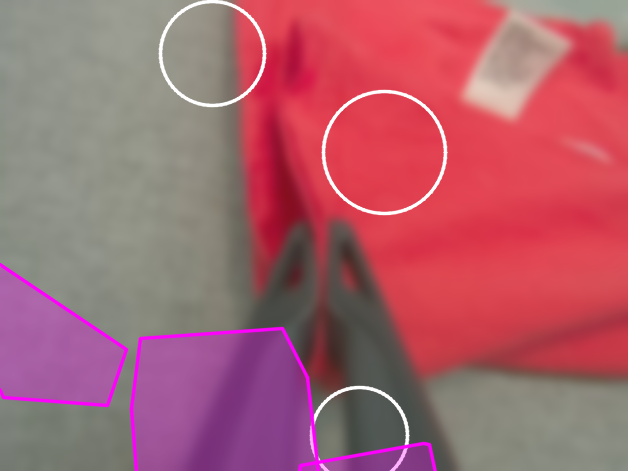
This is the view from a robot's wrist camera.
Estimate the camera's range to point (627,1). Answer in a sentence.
The camera is separated from point (627,1) by 66.5 cm.
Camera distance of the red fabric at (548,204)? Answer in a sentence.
The distance from the camera to the red fabric at (548,204) is 15.7 cm.
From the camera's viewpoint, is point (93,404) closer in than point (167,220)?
yes
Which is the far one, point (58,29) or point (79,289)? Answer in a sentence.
From the camera's viewpoint, the farther of point (58,29) and point (79,289) is point (58,29).
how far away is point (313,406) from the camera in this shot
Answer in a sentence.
The z-distance from the camera to point (313,406) is 10.8 cm.
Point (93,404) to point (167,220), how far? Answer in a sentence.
Point (93,404) and point (167,220) sit about 4.7 cm from each other.
